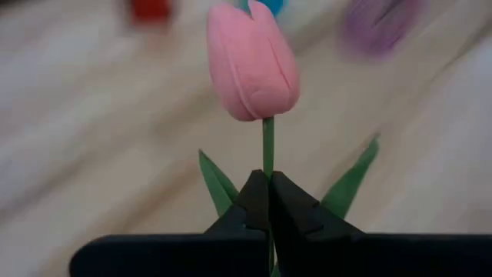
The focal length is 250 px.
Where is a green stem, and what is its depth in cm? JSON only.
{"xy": [269, 122], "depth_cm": 9.9}
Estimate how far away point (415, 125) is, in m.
0.23
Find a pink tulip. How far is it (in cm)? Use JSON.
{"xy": [251, 61], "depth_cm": 9.0}
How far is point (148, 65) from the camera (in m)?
0.26
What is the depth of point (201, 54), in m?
0.27
